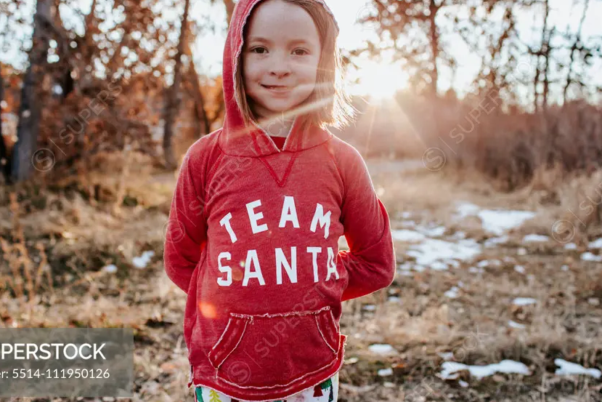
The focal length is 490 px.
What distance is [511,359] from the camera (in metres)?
3.02

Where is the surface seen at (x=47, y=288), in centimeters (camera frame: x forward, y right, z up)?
(383, -199, -68)

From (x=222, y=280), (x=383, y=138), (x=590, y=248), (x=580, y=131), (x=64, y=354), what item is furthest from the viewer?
(x=383, y=138)

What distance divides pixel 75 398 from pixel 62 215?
147 inches

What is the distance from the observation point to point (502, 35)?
1151cm

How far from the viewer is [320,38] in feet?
4.73

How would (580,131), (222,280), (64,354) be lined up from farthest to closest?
(580,131) > (64,354) > (222,280)

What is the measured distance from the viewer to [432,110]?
1274 cm

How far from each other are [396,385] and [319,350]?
5.35ft

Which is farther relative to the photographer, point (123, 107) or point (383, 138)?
point (383, 138)

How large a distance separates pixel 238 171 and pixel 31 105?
22.0 feet

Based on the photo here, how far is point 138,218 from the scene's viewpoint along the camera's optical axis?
6311mm

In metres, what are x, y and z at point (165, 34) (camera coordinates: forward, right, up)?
(8.17, -2.28, 2.80)

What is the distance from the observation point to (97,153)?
779cm

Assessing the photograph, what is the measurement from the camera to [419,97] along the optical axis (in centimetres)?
1587

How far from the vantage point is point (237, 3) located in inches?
56.9

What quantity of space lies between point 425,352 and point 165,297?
6.43 feet

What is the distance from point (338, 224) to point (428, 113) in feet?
41.2

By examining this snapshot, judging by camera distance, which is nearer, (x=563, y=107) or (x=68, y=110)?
(x=68, y=110)

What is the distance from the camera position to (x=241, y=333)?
1259 mm

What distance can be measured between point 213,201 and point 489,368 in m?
2.24

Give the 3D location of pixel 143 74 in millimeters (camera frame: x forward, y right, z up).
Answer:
(7181, -2329, 1867)

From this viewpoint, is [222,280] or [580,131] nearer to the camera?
[222,280]
